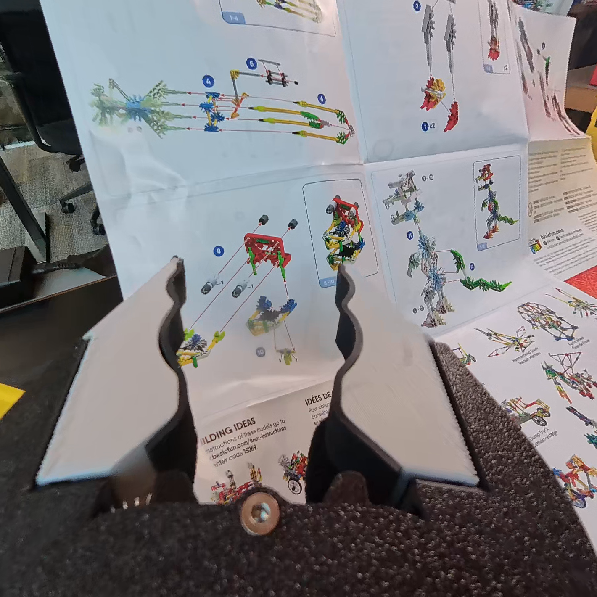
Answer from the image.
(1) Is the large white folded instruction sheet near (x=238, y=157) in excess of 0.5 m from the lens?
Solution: No
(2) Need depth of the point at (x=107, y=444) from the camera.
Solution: Roughly 0.062 m
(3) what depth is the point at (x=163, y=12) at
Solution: Roughly 0.181 m
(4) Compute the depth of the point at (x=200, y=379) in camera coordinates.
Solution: Roughly 0.201 m
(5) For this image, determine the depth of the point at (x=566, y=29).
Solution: Roughly 0.429 m
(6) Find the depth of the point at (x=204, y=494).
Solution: Roughly 0.185 m
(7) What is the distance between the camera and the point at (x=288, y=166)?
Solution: Roughly 0.223 m
